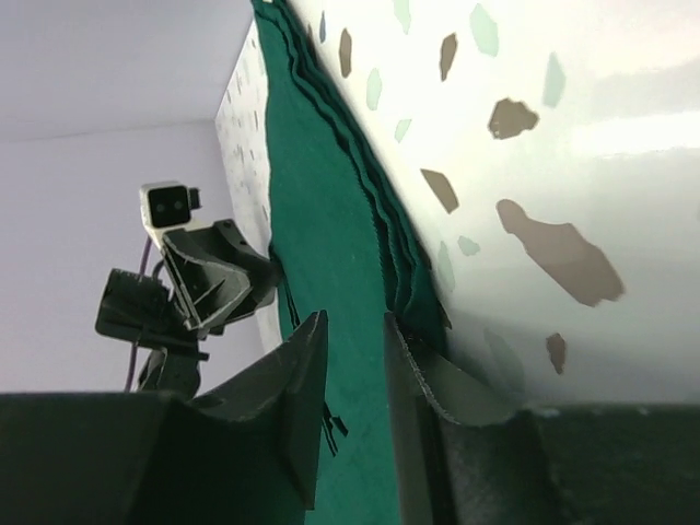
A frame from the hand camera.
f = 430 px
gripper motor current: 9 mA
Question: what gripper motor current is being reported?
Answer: The gripper motor current is reported as 9 mA.

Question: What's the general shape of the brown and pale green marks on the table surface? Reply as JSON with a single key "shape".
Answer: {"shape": "irregular"}

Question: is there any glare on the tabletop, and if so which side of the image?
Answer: Yes, there's a bright reflection on the tabletop toward the right side of the image.

Question: How far away from the viewer does point [506, 59] sit?
Answer: approximately 8.0 centimetres

Question: Camera distance of point [74, 218]?
Answer: approximately 71.4 centimetres

Question: From where this photo was taken, how far away is the cloth at [328, 219]?
Answer: approximately 19.7 centimetres

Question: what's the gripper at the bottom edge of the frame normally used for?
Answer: It's used for grasping and holding objects.

